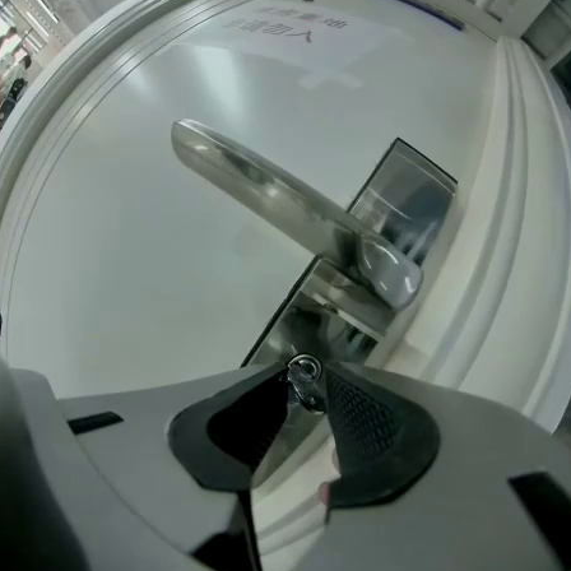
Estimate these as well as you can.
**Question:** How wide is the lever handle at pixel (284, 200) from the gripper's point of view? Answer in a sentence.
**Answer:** Edge to edge, the lever handle at pixel (284, 200) spans 21 millimeters.

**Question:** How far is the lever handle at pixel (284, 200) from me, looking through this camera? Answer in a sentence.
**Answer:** Measured from the camera, the lever handle at pixel (284, 200) is 72 millimeters away.

